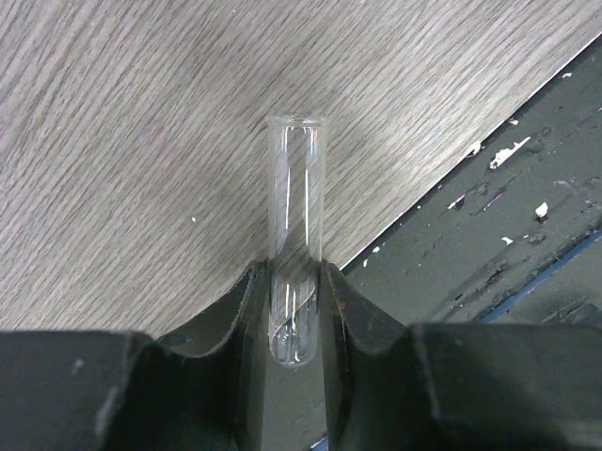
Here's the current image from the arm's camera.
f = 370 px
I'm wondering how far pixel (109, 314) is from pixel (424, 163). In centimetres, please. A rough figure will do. roughly 14cm
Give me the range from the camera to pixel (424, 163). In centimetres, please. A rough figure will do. roughly 14cm
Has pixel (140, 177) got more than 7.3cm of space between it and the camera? yes
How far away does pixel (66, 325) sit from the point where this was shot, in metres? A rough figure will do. roughly 0.16m
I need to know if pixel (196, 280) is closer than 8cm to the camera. no
